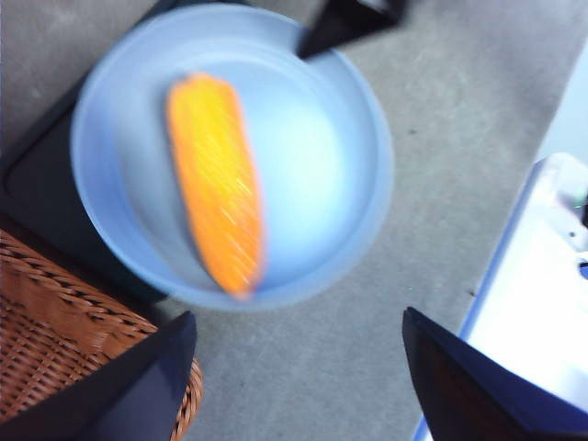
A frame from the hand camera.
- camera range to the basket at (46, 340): 29.3 centimetres
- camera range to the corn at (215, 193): 24.4 centimetres
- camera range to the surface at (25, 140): 32.4 centimetres
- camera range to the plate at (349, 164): 31.9 centimetres
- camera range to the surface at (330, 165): 31.3 centimetres
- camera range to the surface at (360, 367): 35.1 centimetres
